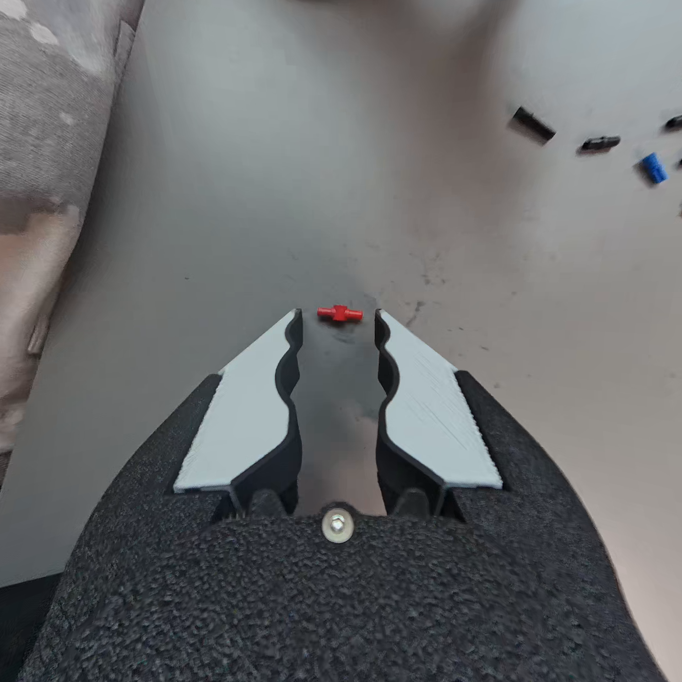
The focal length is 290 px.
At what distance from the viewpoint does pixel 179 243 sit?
0.521 ft

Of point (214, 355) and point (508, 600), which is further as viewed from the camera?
point (214, 355)

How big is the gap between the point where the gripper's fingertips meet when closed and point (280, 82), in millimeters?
135

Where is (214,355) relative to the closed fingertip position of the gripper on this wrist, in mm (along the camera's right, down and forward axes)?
(-70, 23, 5)

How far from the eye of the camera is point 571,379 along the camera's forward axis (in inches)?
6.09

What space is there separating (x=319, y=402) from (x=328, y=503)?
5.5 centimetres

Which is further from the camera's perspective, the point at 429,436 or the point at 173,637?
the point at 429,436

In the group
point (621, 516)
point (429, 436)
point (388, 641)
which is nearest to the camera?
point (388, 641)

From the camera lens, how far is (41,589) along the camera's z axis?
14.5 cm

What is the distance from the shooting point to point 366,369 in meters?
0.16

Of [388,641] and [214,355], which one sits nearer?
[388,641]

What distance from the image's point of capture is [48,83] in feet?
0.39

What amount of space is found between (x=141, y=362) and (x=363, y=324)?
124 millimetres

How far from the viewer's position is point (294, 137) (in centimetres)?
15.9

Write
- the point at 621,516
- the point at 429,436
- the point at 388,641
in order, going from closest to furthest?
the point at 388,641 → the point at 429,436 → the point at 621,516

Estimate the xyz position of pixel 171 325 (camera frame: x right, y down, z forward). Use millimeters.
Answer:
(-94, -8, 158)

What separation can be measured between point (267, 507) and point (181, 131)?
7.75 inches

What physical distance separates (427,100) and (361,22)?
58mm

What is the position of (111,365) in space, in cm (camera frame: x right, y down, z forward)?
(-12.6, 1.4, 15.7)

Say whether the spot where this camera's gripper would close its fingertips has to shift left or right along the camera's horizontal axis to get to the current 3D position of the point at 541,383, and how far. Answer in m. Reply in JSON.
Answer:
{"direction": "right", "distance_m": 0.109}

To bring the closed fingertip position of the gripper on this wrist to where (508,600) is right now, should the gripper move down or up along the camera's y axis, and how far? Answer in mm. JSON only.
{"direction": "down", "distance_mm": 54}

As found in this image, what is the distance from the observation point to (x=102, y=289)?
158 mm

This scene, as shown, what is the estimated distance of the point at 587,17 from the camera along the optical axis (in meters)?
0.16

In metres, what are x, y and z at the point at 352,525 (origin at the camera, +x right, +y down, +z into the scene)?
(0.002, 0.034, 0.052)

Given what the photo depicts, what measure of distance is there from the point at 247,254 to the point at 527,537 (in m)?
0.16

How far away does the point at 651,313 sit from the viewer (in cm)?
15.5

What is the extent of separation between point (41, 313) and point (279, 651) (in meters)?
0.19
